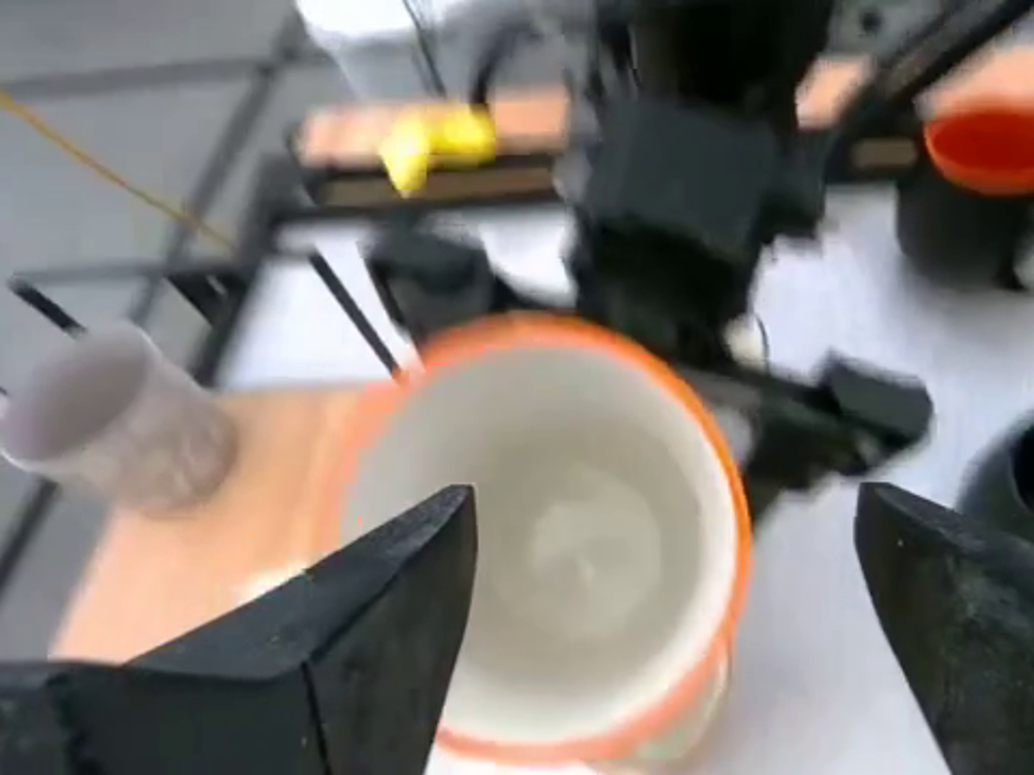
Distance of the whitish coffee mug located at column 85, row 412 from the lens?
1. 45.8 cm
2. 69.7 cm
1

Looking at the picture, what's the actual width of the whitish coffee mug located at column 85, row 412?
1. 23.3 cm
2. 12.2 cm
2

